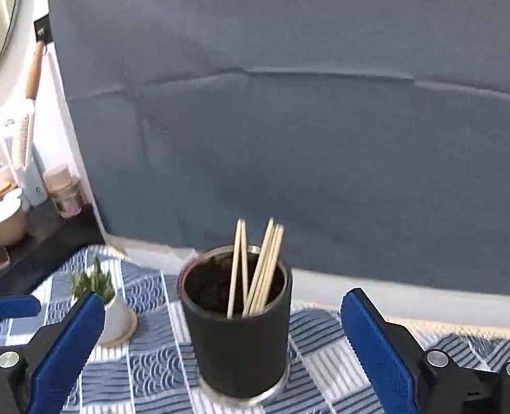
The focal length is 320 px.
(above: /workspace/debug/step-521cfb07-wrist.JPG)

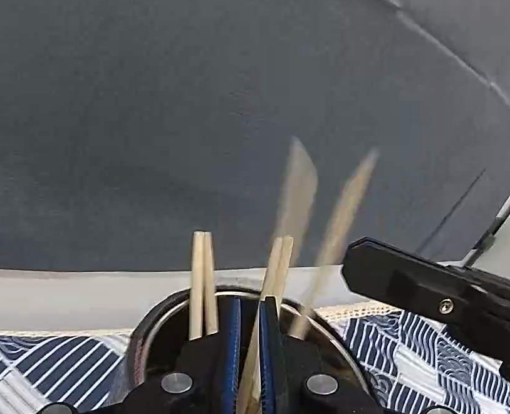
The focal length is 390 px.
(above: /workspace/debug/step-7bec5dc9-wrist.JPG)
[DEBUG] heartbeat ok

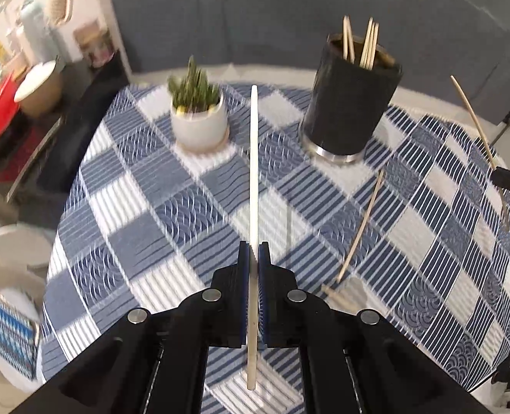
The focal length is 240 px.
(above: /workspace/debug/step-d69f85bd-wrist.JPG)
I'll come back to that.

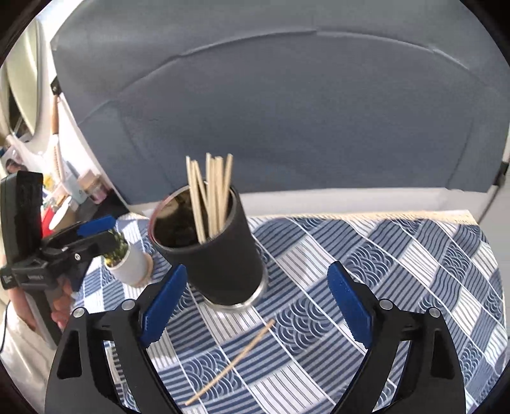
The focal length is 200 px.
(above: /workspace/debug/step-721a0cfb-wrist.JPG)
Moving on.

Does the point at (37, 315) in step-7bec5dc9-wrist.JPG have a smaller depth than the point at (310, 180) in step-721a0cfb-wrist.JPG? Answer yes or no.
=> yes
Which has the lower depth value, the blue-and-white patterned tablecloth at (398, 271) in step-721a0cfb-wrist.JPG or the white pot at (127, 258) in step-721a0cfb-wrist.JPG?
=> the blue-and-white patterned tablecloth
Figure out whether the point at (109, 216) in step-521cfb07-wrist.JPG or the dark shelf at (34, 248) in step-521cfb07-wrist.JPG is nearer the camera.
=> the dark shelf at (34, 248) in step-521cfb07-wrist.JPG
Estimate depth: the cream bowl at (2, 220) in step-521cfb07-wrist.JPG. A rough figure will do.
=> 46 centimeters
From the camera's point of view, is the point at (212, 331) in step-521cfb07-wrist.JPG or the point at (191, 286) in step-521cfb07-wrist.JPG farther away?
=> the point at (191, 286) in step-521cfb07-wrist.JPG
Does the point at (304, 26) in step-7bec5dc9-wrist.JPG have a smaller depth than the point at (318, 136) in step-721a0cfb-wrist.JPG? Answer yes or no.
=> yes
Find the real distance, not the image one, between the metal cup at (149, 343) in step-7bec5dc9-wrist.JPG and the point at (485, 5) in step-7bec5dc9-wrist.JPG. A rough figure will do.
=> 43 centimeters
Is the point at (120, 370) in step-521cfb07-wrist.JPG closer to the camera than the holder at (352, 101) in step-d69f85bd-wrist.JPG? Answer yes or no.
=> no
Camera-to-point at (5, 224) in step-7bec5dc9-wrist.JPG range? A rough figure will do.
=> 25 centimeters
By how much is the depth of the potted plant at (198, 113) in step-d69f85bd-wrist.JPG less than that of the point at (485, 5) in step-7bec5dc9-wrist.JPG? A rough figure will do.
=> 5 centimeters
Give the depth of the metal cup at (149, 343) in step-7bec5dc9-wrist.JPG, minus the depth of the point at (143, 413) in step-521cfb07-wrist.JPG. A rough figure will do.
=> -18 centimeters
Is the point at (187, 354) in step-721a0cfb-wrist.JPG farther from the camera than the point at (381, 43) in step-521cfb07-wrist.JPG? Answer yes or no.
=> no
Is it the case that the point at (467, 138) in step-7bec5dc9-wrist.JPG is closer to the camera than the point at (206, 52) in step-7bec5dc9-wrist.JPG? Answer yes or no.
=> no
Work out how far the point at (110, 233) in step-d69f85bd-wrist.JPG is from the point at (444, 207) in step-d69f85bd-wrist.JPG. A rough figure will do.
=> 52 centimeters
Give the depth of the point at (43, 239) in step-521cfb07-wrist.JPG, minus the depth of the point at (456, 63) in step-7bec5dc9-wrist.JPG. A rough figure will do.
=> 16 centimeters
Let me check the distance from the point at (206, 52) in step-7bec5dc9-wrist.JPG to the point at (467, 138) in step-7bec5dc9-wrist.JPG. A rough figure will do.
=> 38 centimeters
